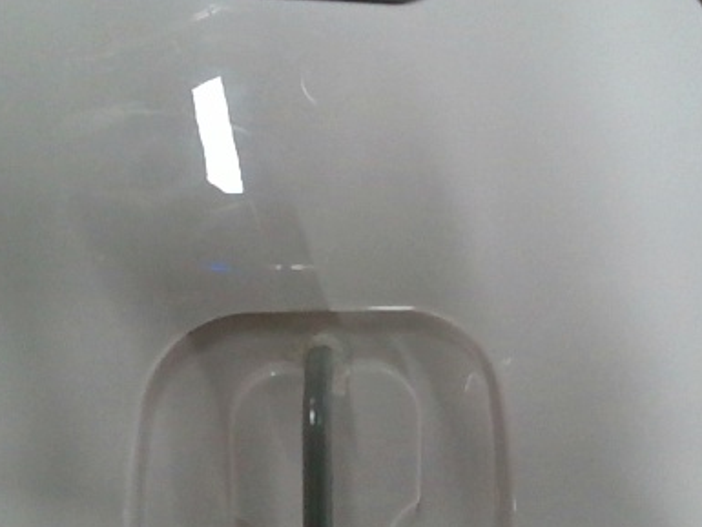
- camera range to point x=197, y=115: 183 millimetres.
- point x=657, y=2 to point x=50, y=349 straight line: 184 millimetres.
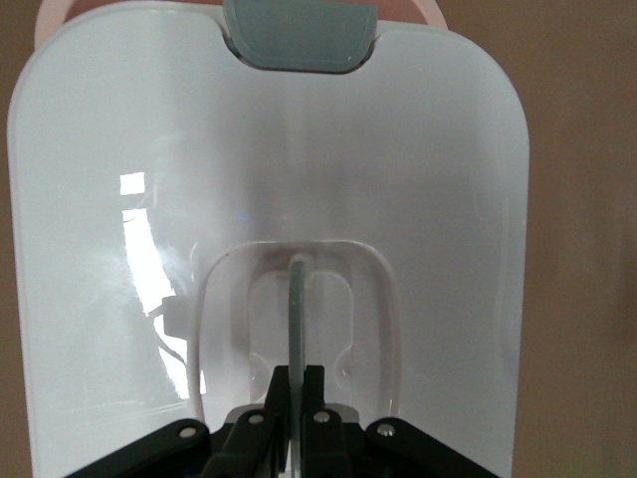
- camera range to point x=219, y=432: 118 millimetres.
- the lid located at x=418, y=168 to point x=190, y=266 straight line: 121 millimetres.
